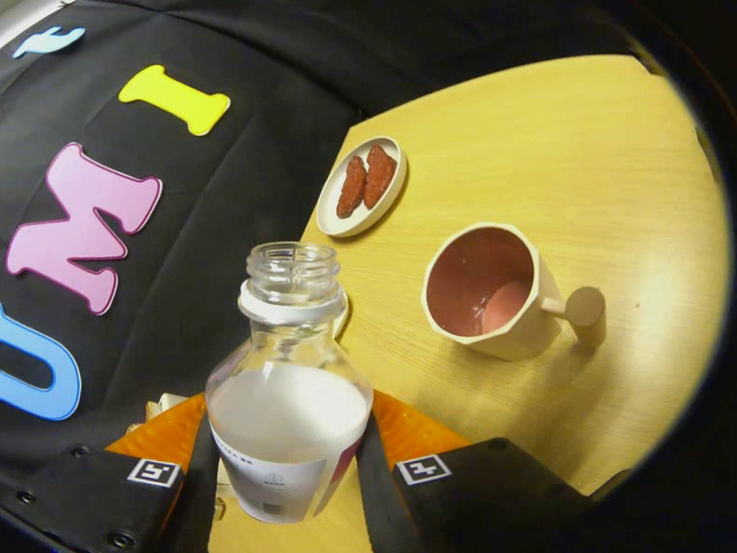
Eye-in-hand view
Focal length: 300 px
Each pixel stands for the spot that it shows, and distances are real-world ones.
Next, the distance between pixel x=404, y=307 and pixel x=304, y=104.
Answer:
Roughly 75.9 cm.
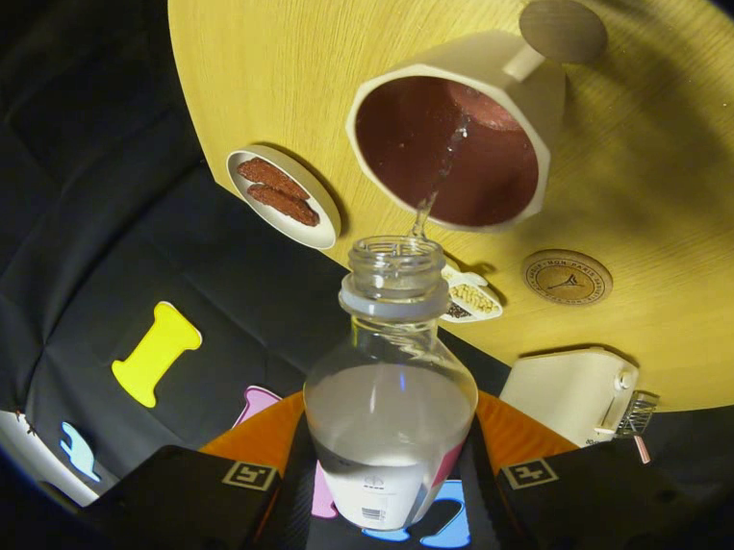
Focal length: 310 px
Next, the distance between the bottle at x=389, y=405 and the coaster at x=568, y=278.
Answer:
Roughly 25.3 cm.
